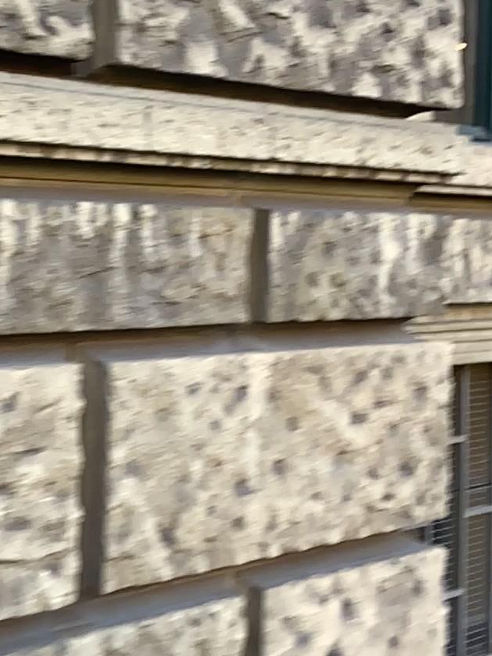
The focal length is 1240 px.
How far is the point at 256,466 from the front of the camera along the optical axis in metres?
2.71

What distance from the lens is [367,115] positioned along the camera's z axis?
2869 millimetres

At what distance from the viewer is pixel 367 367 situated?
2913 millimetres

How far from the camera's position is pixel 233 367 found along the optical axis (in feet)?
8.62

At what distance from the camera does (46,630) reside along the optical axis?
2347 millimetres

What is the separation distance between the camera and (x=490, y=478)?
4223mm

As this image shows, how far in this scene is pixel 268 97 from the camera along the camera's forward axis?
8.64 feet

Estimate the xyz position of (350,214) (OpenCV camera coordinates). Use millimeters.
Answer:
(243, -263, 2907)

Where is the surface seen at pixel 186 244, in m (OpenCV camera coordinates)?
(-0.12, -0.17, 2.54)

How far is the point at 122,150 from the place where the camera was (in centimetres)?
240

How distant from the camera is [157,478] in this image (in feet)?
8.22

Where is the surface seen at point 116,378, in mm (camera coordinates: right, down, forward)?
(-250, 98, 2402)
